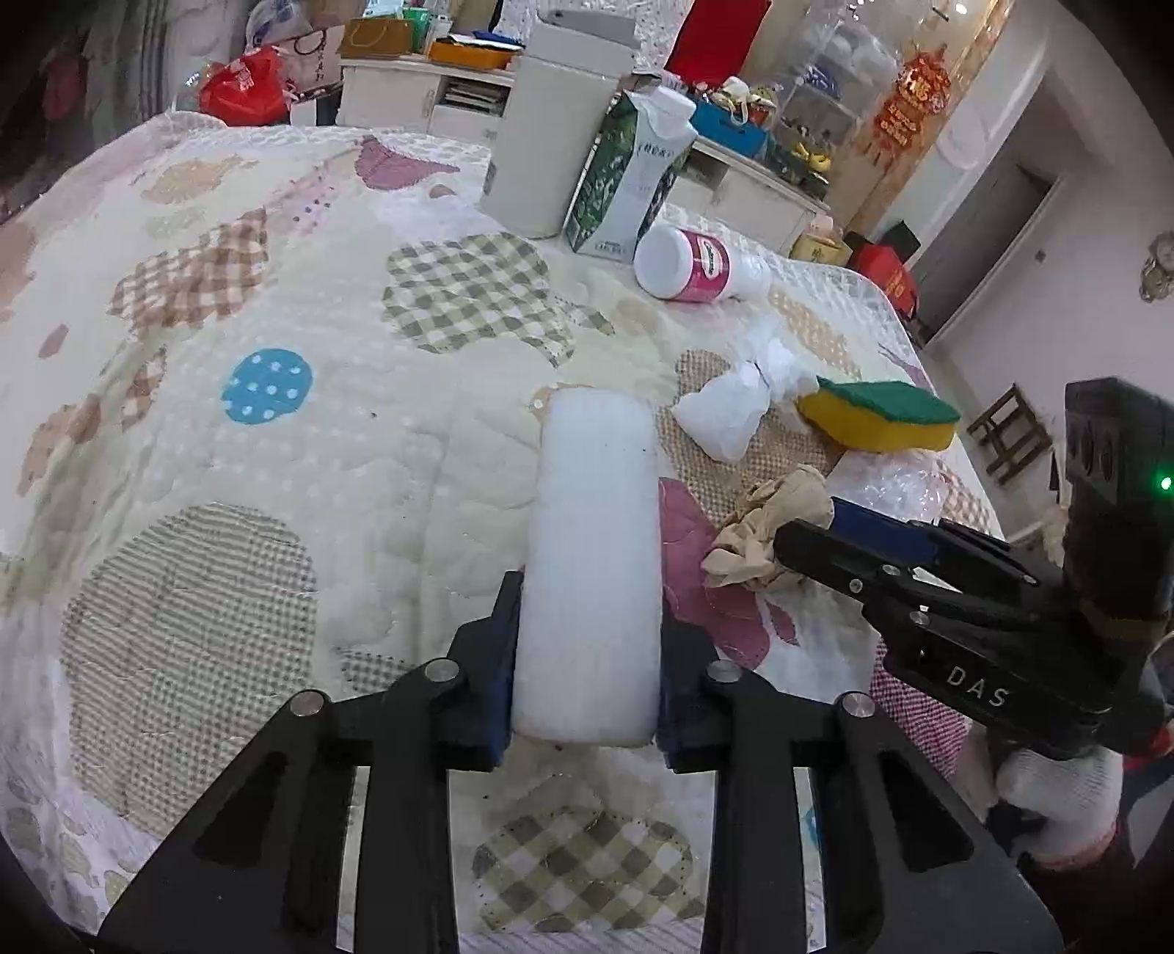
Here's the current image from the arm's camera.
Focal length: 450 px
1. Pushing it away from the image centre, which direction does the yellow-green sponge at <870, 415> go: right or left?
Right
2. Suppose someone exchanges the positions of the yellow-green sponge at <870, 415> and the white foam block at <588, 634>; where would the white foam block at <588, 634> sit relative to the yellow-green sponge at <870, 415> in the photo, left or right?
Right
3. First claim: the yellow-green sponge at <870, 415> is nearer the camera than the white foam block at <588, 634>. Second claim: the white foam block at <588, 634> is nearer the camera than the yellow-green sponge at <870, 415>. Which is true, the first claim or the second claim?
The second claim
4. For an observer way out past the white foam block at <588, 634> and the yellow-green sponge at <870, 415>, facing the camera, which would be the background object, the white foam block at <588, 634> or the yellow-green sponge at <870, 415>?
The white foam block
